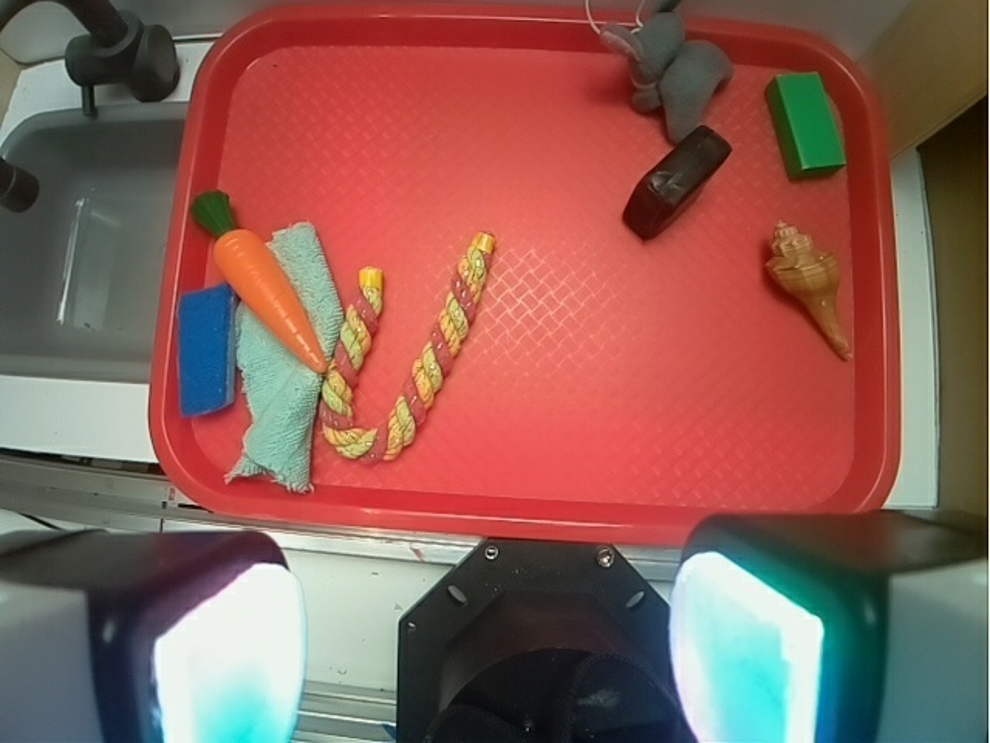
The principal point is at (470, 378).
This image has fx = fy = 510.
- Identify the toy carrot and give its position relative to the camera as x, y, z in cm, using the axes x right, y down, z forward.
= (-10.9, -5.0, 26.6)
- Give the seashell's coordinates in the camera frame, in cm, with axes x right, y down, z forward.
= (17.5, -4.9, 25.3)
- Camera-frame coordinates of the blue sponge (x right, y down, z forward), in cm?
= (-14.4, -1.6, 27.1)
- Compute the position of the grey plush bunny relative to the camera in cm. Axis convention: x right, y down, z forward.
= (10.8, -16.7, 26.1)
